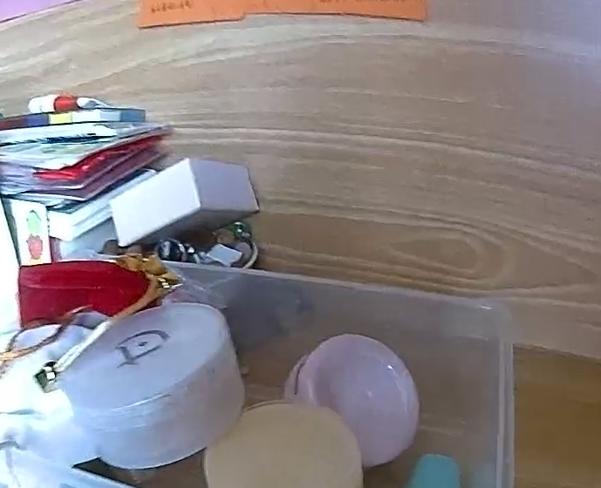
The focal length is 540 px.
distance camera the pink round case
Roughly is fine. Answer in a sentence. The photo places the pink round case at a depth of 23 cm.
